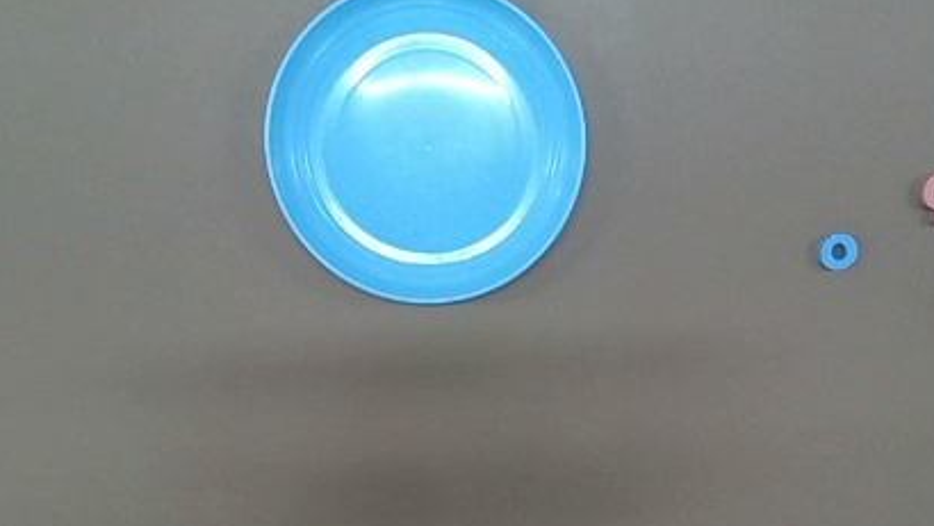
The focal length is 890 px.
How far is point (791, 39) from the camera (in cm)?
56.0
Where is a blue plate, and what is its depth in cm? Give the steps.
Pixel: (427, 124)
Endpoints: (265, 140), (584, 140)
Span in the image = 584 - 265 = 319 px
True span: about 19.7 cm
Depth = focal length * true span / span in the image = 890 * 19.7 / 319 = 55.0 cm
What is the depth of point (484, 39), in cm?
54.4
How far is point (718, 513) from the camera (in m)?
0.63
